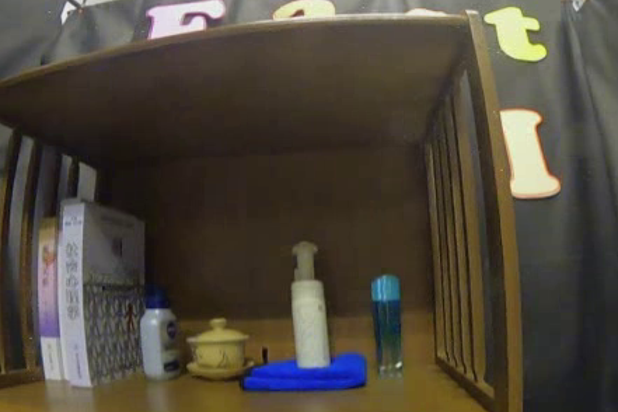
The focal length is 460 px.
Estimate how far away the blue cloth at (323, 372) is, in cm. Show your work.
Physical size ≈ 14.2 cm
Endpoints: (245, 376), (367, 370)
Apparent size = √((367 − 245)² + (376 − 370)²) = 122 px
Distance = focal length × physical size ÷ apparent size = 460 × 14.2 ÷ 122 = 53.5 cm
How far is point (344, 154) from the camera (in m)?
0.702
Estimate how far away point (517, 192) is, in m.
1.160
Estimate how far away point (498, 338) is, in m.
0.325
